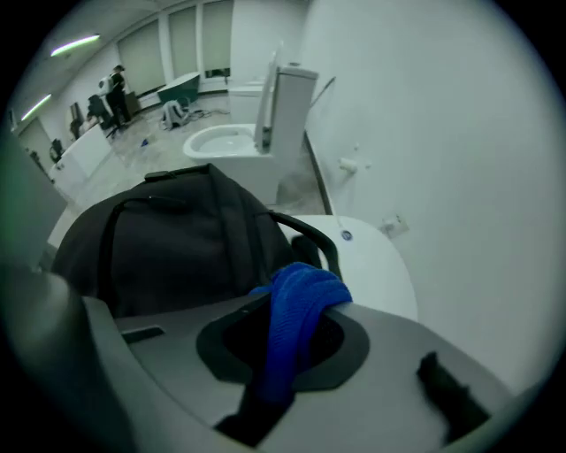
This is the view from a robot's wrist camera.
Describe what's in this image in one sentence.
A fisheye view of a bright room with white walls, showing a black bag and a blue ribbed cloth up close, a white toilet with its lid up behind them, and a person standing in the background.

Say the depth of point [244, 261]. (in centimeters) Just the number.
11.3

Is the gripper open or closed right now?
I can't tell, since the gripper's jaws aren't clearly visible in this view.

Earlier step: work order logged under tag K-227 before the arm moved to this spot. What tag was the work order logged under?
K-227

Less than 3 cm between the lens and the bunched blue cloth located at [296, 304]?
nope

